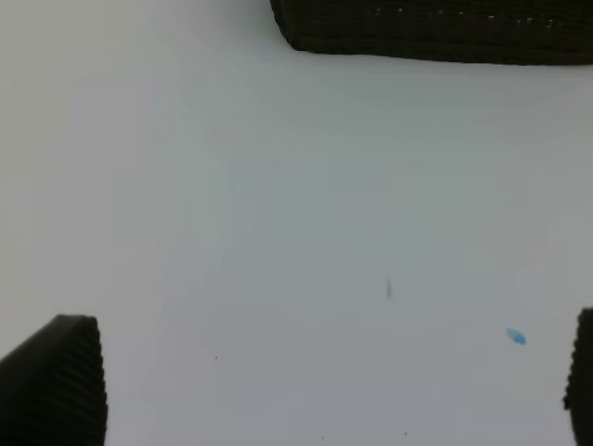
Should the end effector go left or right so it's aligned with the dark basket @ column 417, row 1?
Right.
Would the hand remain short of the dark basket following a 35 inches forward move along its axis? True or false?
False.
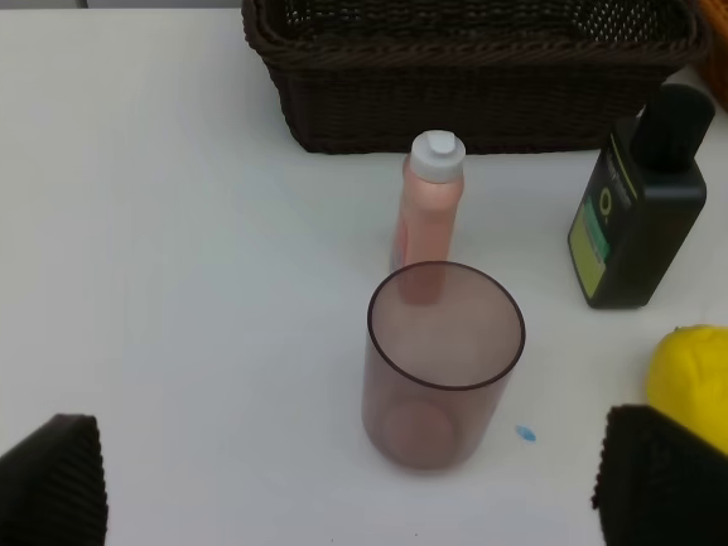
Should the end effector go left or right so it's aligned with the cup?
Right.
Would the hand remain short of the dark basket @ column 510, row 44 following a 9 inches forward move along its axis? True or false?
True.
